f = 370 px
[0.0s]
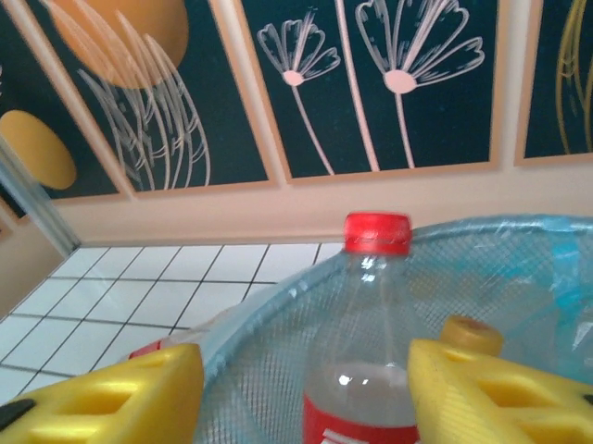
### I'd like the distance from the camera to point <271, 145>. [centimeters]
60.5 centimetres

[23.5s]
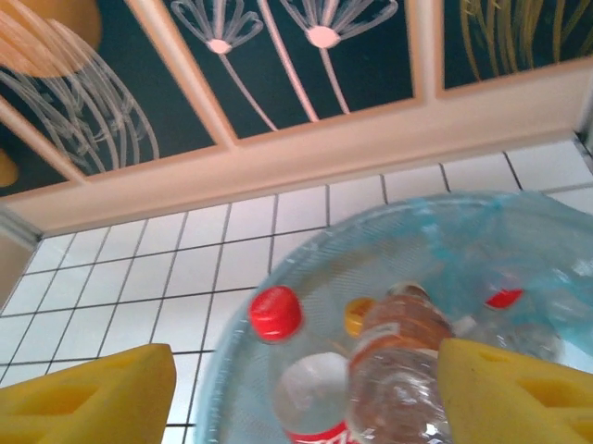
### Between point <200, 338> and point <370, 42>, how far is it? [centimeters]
50.5 centimetres

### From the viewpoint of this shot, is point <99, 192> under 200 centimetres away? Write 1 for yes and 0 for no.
1

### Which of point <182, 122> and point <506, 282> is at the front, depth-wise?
point <506, 282>

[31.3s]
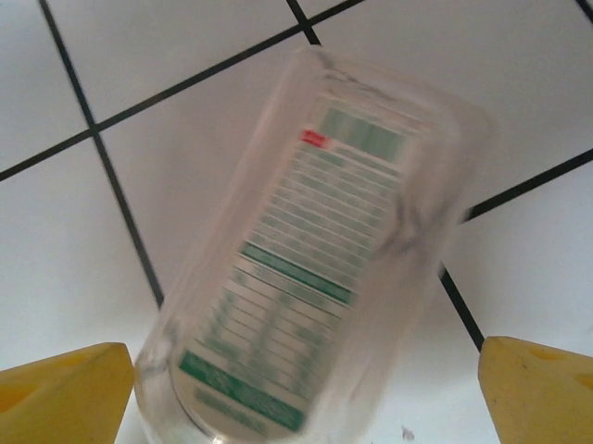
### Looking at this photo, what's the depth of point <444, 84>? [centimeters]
14.3 centimetres

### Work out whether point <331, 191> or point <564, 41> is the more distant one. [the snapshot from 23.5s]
point <331, 191>

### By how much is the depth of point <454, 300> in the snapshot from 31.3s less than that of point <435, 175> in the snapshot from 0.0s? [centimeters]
43.0 centimetres

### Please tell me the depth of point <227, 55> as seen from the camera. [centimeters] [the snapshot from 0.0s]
53.1 centimetres

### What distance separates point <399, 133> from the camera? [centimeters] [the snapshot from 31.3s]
14.2 centimetres

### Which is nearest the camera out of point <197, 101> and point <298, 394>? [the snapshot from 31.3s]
point <298, 394>

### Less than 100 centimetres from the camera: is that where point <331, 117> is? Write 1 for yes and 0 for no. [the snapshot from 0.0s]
1

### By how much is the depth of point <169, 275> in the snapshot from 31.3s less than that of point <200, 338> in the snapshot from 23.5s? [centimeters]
42.7 centimetres

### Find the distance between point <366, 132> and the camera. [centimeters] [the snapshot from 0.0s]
54.8 centimetres

